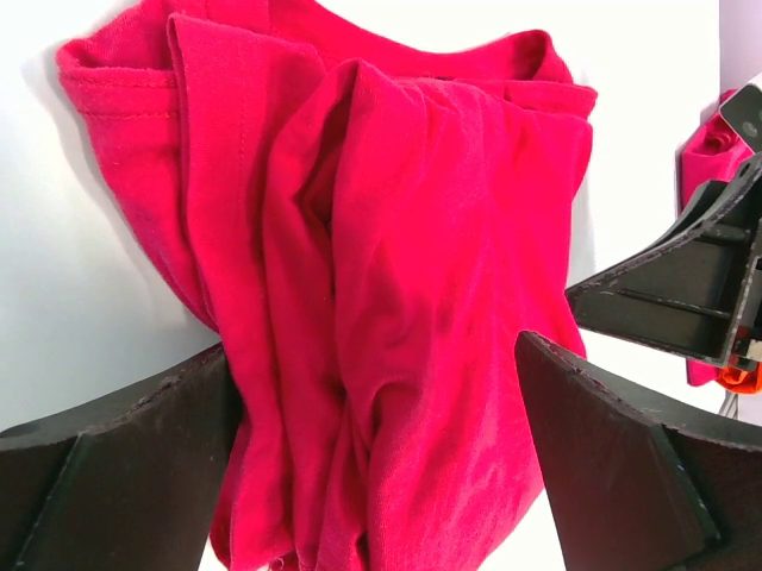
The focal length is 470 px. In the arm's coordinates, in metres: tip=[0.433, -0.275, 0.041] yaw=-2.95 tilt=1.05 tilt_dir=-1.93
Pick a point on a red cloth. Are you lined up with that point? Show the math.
Red cloth: pixel (350, 196)
Going straight down, the gripper lands at: (379, 344)
Gap right in the picture ≈ -0.018 m
Gap up in the picture ≈ 0.044 m
Picture right, in the arm's axes = (cos(yaw), sin(yaw)) = (cos(-2.95), sin(-2.95)) = (-0.982, -0.190)
Picture up, in the arm's axes = (-sin(yaw), cos(yaw)) = (0.190, -0.982)
Move = gap right × picture right + gap up × picture up = -0.018 × (-0.982, -0.190) + 0.044 × (0.190, -0.982) = (0.026, -0.040) m
Target = tip + move = (0.433, -0.275) + (0.026, -0.040) = (0.459, -0.315) m
Length of the move = √(0.026² + (-0.040)²) = 0.048 m
Lined up (within 0.02 m)? 0.048 ≥ 0.02, so no
